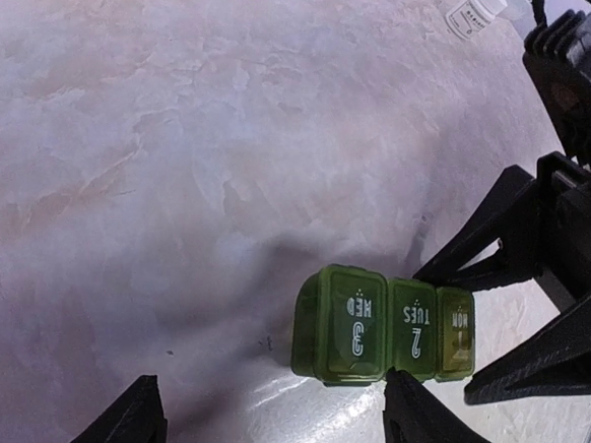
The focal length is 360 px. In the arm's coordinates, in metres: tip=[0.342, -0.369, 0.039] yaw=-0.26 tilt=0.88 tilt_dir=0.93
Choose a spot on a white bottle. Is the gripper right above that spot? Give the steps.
White bottle: pixel (476, 10)
Where the gripper would land: (239, 381)
Gap right in the picture ≈ 0.201 m
Gap up in the picture ≈ 0.270 m
Picture right, in the arm's axes = (cos(yaw), sin(yaw)) = (cos(-0.26), sin(-0.26)) = (0.966, -0.257)
Picture up, in the arm's axes = (-sin(yaw), cos(yaw)) = (0.257, 0.966)
Move = gap right × picture right + gap up × picture up = 0.201 × (0.966, -0.257) + 0.270 × (0.257, 0.966) = (0.264, 0.209) m
Target = tip + move = (0.342, -0.369) + (0.264, 0.209) = (0.606, -0.160) m
Length of the move = √(0.264² + 0.209²) = 0.337 m
Lined up (within 0.02 m)? 0.337 ≥ 0.02, so no
